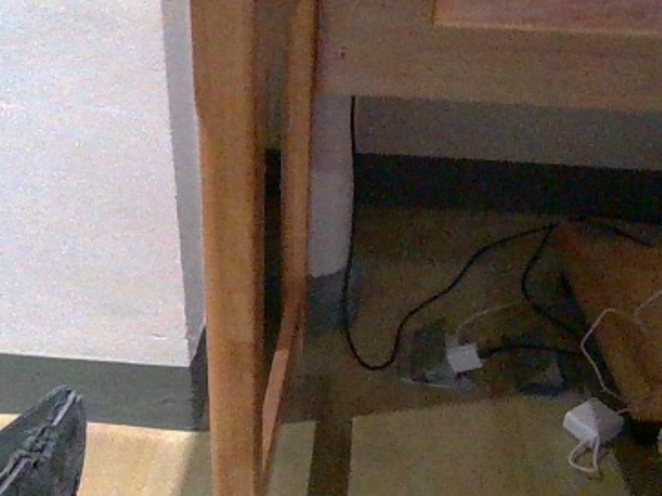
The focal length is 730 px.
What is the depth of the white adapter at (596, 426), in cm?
90.1
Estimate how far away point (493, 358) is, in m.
1.10
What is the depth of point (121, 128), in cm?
75.0
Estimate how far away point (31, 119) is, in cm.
75.3
